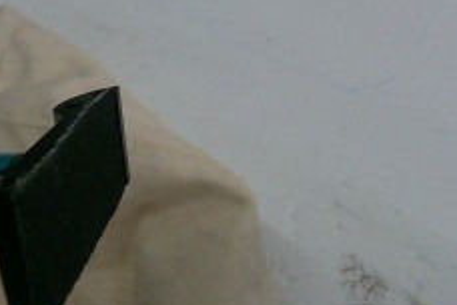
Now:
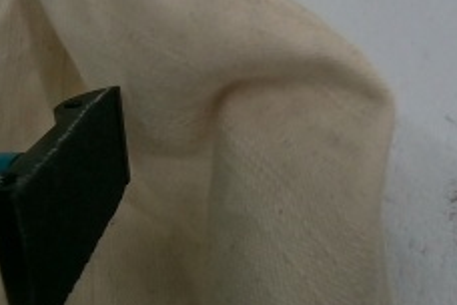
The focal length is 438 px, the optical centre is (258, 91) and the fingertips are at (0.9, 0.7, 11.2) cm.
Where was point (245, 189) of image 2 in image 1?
[151, 282]
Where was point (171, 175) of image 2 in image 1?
[106, 283]
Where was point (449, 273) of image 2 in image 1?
out of view
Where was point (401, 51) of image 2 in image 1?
[296, 152]
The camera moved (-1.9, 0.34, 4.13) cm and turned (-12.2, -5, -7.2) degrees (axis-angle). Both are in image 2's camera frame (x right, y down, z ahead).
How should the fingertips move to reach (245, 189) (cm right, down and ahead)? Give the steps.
In image 1: (151, 282)
Lens distortion: small
With the camera's turn undone = (151, 282) rotated by (12.2, 5, 7.2) degrees = (181, 166)
Parallax in x = 181 − 245 = -64 px
Pixels from centre = 181 − 258 = -77 px
Depth = (focal length × move right − pixels from centre × move ahead) ÷ parallax = (438 × (-1.9) − (-77) × 4.13) ÷ (-64) = (-832.2 − (-318.01)) ÷ (-64) = -514.19 ÷ (-64) = 8.0 cm
Right of the camera = (x − centre x) × depth ÷ focal length = (245 − 258) × 8.0 ÷ 438 = -0.2 cm
Down from the camera = (y − centre y) × depth ÷ focal length = (189 − 91) × 8.0 ÷ 438 = 1.8 cm
From the fingertips = (right, down, depth) − fingertips = (-0.2, 1.8, 8.0) − (0.9, 0.7, 11.2) = (-1.1, 1.1, -3.2) cm
Between the fingers? maybe
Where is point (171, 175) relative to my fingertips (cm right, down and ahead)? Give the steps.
In image 1: (106, 283)
Lens distortion: small
With the camera's turn undone = (106, 283) rotated by (12.2, 5, 7.2) degrees = (140, 161)
Parallax in x = 140 − 171 = -31 px
Pixels from centre = 140 − 258 = -118 px
Depth = (focal length × move right − pixels from centre × move ahead) ÷ parallax = (438 × (-1.9) − (-118) × 4.13) ÷ (-31) = (-832.2 − (-487.34)) ÷ (-31) = -344.86 ÷ (-31) = 11.1 cm
Right of the camera = (x − centre x) × depth ÷ focal length = (171 − 258) × 11.1 ÷ 438 = -2.2 cm
Down from the camera = (y − centre y) × depth ÷ focal length = (175 − 91) × 11.1 ÷ 438 = 2.1 cm
From the fingertips = (right, down, depth) − fingertips = (-2.2, 2.1, 11.1) − (0.9, 0.7, 11.2) = (-3.1, 1.4, -0.1) cm
Between the fingers? maybe
